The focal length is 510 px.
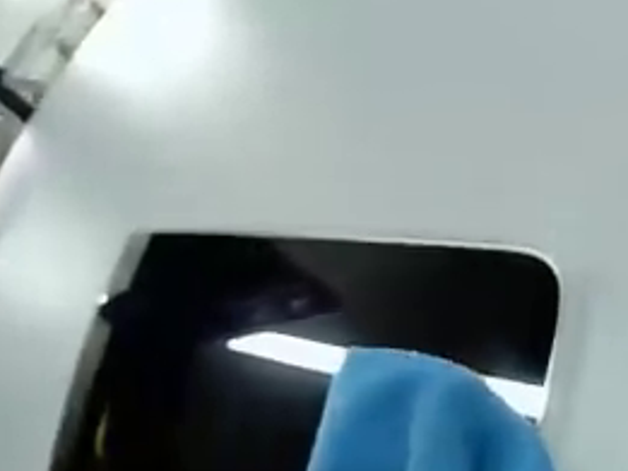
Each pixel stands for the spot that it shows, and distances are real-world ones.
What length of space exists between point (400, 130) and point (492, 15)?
81mm

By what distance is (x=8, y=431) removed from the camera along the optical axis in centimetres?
28.7

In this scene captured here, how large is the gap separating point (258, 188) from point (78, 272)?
0.153 metres

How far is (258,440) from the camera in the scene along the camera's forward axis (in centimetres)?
16.5

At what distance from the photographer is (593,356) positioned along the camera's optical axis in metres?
0.123

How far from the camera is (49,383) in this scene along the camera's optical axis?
275mm

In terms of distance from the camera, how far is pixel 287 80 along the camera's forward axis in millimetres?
278

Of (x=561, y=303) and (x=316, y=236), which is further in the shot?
(x=316, y=236)

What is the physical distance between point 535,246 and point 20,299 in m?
0.372

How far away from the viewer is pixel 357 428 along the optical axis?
0.122 m

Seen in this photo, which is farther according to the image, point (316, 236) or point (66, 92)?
point (66, 92)

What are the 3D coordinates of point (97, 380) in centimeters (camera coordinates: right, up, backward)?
(-11.3, -6.8, -23.6)

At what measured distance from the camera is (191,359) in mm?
203

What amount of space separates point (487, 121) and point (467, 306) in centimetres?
8.0

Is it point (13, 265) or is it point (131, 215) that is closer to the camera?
point (131, 215)

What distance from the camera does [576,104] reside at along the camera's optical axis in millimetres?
169

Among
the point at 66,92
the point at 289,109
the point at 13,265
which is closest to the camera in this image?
the point at 289,109

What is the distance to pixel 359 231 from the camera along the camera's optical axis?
0.628 feet

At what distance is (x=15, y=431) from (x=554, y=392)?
1.059 feet

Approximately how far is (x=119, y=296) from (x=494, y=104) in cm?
20.5

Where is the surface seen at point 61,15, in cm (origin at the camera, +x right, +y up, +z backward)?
(-222.0, 193.2, -369.1)

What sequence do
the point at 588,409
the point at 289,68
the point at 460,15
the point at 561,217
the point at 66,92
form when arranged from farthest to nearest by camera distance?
the point at 66,92 > the point at 289,68 > the point at 460,15 > the point at 561,217 > the point at 588,409

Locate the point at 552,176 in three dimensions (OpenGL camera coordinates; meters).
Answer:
(0.080, 0.022, -0.160)
